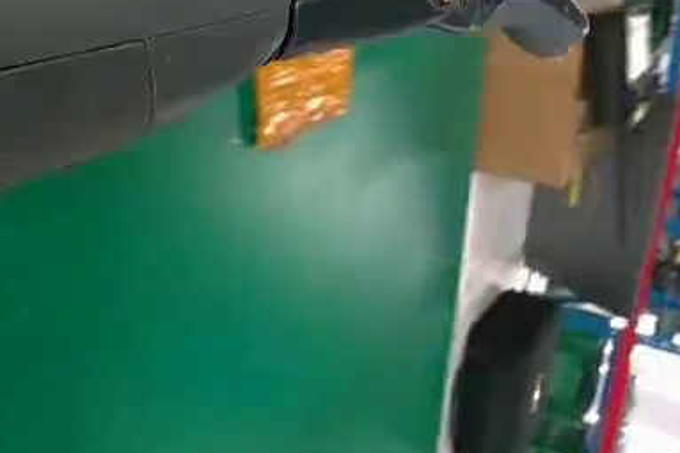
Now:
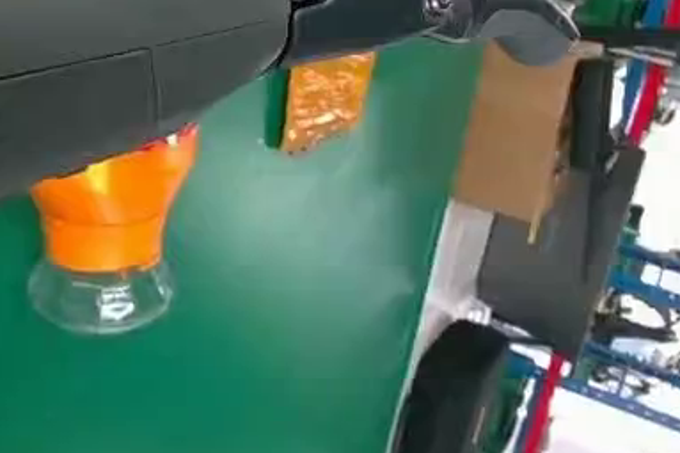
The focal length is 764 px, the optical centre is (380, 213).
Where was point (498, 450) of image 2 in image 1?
[579, 412]
